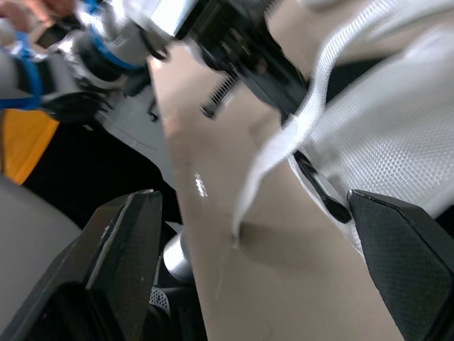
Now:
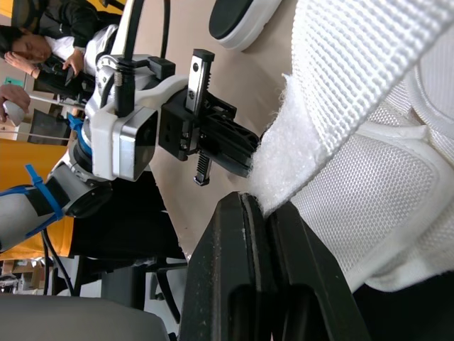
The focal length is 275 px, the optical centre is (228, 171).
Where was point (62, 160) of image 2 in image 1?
[61, 48]
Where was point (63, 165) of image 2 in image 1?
[59, 54]
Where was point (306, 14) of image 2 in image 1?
moved
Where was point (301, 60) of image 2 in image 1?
moved
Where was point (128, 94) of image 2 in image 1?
out of view
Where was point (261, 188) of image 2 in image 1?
moved
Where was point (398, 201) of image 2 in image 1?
out of view
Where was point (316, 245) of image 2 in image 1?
on the gripper
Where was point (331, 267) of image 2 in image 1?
on the gripper
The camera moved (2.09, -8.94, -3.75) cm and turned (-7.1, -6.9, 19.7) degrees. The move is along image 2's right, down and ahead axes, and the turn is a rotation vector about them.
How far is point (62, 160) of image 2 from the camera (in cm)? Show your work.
Same point in image 1: (61, 48)
Lens distortion: small
Without the rotation = (61, 48) rotated by (7.1, 6.9, -19.7) degrees = (60, 74)
Shift in y = 74 - 160 = -86 px
Pixels from centre = 74 - 171 = -97 px
Depth = (focal length · move down - pixels from centre · move ahead) / shift = (275 · (-8.94) - (-97) · (-3.75)) / (-86) = (-2458.5 - 363.75) / (-86) = -2822.25 / (-86) = 32.8 cm
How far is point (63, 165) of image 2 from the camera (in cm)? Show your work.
Same point in image 1: (59, 54)
Lens distortion: small
Without the rotation = (59, 54) rotated by (7.1, 6.9, -19.7) degrees = (61, 81)
Shift in y = 81 - 165 = -84 px
Pixels from centre = 81 - 171 = -90 px
Depth = (focal length · move down - pixels from centre · move ahead) / shift = (275 · (-8.94) - (-90) · (-3.75)) / (-84) = (-2458.5 - 337.5) / (-84) = -2796 / (-84) = 33.3 cm
